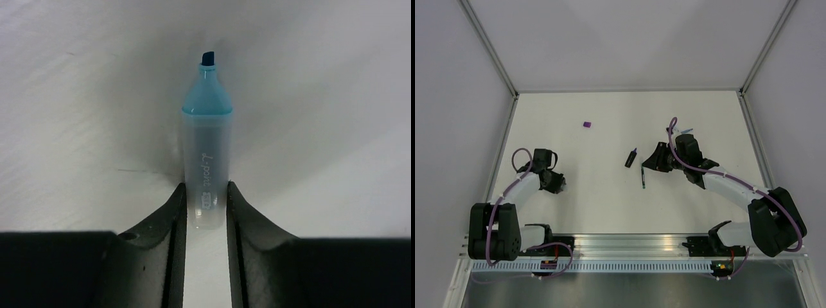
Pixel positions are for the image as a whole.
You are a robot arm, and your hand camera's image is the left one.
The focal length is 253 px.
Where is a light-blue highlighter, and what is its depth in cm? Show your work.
Location: (206, 160)
Edges: (183, 140), (230, 140)
Size in the image = 230 - 183 = 47 px
Physical size ≈ 2.3 cm
Distance from the camera = focal length · physical size / size in the image = 253 · 2.3 / 47 = 12.4 cm
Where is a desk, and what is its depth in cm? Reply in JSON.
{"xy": [321, 96], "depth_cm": 14.0}
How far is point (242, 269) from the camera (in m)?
0.070
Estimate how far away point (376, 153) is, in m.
0.187
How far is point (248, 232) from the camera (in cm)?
7.6
